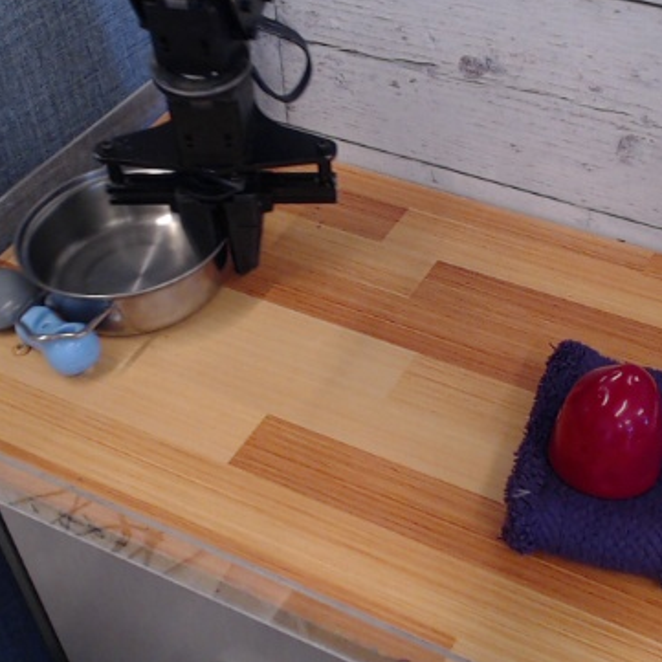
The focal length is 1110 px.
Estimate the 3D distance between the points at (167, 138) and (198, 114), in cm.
3.8
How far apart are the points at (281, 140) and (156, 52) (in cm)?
7.0
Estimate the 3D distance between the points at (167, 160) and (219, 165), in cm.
2.3
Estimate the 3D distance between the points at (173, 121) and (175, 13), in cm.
5.2
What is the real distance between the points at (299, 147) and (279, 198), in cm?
2.8
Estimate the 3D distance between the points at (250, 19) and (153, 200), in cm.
10.4
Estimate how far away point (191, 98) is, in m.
0.43
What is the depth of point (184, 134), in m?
0.46
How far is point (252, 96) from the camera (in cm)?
49.2
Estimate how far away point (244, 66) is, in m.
0.44
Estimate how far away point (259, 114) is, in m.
0.49
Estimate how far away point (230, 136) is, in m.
0.46
